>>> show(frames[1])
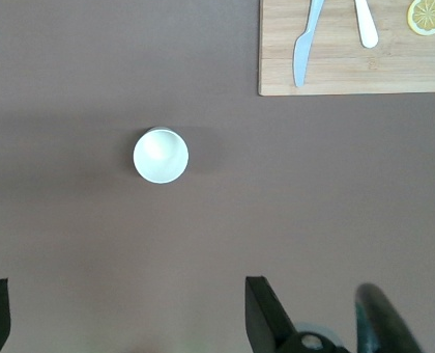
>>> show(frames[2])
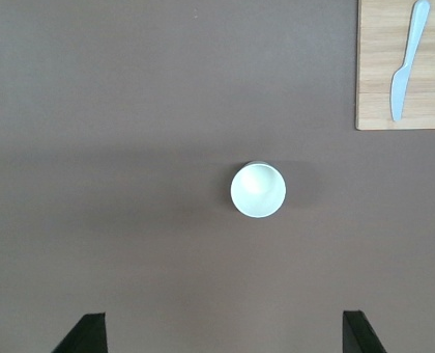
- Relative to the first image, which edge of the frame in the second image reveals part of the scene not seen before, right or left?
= left
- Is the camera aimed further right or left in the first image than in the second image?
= right
